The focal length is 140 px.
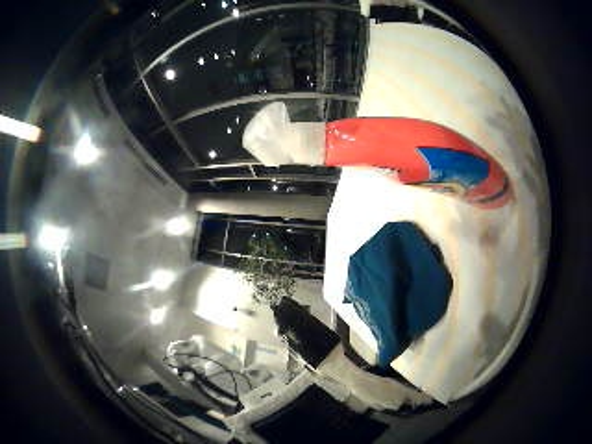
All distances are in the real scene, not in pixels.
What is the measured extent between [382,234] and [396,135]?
253 mm

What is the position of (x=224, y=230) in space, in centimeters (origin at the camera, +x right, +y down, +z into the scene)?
(-207.9, 35.9, 403.6)

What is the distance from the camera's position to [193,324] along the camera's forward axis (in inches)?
108.87

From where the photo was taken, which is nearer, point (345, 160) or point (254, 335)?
point (345, 160)

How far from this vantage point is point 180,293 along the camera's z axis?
3.019 m

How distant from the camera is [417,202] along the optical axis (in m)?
0.236

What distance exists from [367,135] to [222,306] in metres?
4.251

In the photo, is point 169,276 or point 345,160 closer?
point 345,160

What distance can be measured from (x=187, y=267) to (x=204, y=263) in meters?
0.553

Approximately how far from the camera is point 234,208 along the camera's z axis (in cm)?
313.9

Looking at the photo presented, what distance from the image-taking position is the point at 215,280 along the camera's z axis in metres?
3.394

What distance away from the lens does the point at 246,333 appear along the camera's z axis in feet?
9.199

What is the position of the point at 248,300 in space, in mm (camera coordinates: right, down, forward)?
(-1127, 2073, 3181)

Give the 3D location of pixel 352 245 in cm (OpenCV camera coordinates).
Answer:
(28.6, 13.0, 65.6)

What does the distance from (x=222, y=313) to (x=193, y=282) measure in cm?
127.1

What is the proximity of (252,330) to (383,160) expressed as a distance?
160.98 inches

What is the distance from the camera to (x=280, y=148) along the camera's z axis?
0.095m

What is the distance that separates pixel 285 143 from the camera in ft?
0.297

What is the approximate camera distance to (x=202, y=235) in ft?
12.979

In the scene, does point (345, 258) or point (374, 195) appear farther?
point (345, 258)

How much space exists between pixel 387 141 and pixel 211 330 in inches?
181.83

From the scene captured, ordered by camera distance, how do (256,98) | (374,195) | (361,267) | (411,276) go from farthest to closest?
1. (256,98)
2. (374,195)
3. (361,267)
4. (411,276)

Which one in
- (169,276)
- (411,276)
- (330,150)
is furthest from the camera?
(169,276)
